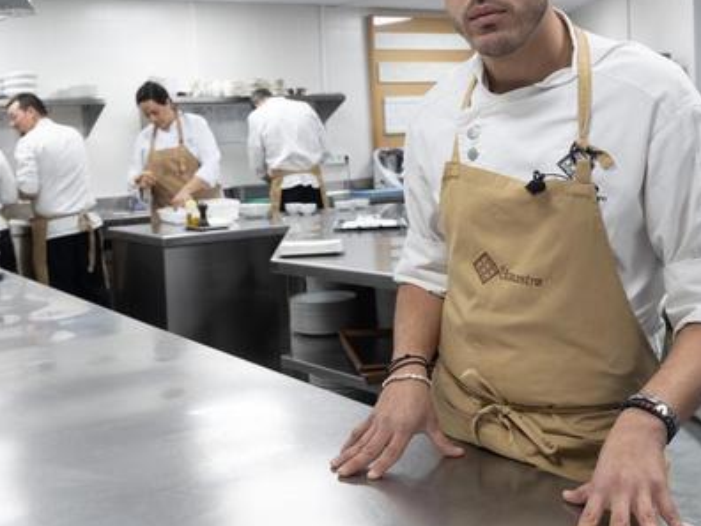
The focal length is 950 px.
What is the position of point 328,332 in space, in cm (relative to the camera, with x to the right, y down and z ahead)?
(-9, 29, 403)

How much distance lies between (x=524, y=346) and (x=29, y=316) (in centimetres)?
200

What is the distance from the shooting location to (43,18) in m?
7.79

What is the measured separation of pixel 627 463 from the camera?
3.89 feet

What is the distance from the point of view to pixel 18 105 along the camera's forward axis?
619 cm

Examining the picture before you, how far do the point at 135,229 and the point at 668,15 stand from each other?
493 cm

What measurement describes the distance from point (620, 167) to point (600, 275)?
164 mm

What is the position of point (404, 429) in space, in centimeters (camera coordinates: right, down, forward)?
(8, 25, 146)

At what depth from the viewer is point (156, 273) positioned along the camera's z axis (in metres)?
5.27

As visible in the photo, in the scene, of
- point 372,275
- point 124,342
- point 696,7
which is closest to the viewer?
point 124,342

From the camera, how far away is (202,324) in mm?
5322

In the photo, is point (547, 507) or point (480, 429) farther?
point (480, 429)

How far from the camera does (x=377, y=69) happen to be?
964 cm

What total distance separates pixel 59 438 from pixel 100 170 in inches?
267

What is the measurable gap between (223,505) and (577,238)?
0.65 meters

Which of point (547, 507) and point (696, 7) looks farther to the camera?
point (696, 7)

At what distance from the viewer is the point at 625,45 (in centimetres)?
150

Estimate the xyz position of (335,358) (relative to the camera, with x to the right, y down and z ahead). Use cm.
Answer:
(-6, 37, 376)

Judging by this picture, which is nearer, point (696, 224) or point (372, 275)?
point (696, 224)

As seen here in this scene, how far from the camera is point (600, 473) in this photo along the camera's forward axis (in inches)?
47.3

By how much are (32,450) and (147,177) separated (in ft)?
16.4

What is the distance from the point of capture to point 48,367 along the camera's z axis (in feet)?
7.54

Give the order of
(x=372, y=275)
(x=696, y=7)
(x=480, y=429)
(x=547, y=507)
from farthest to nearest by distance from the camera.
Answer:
(x=696, y=7), (x=372, y=275), (x=480, y=429), (x=547, y=507)
